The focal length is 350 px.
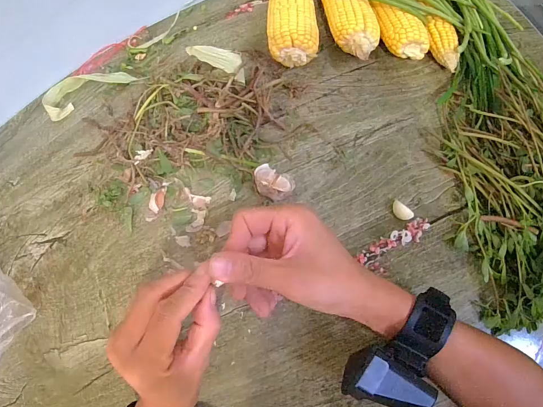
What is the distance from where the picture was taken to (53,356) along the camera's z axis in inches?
11.70

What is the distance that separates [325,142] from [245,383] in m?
0.234

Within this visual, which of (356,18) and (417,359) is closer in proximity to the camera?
(417,359)

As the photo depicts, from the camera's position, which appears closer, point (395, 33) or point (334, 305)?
point (334, 305)

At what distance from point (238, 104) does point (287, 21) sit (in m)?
0.104

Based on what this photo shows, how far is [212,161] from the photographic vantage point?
334 millimetres

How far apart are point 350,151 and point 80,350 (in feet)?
1.116

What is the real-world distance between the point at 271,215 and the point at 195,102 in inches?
6.62

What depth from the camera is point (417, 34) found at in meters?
0.300

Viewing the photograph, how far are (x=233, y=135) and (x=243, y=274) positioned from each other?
0.163 meters

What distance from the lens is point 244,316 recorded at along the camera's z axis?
0.290 meters

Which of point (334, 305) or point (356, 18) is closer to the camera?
point (334, 305)

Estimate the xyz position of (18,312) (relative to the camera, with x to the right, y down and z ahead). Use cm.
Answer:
(-27.8, 11.3, 29.0)

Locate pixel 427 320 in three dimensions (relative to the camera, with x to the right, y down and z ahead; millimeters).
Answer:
(113, 79, 216)

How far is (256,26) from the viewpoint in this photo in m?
0.394

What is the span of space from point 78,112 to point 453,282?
18.64 inches

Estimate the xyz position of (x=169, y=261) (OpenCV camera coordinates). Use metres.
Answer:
(-0.096, 0.055, 0.313)

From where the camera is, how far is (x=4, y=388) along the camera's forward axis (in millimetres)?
287

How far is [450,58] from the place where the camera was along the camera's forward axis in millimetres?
311

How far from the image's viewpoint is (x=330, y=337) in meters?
0.275

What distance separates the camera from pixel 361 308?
23.0 centimetres
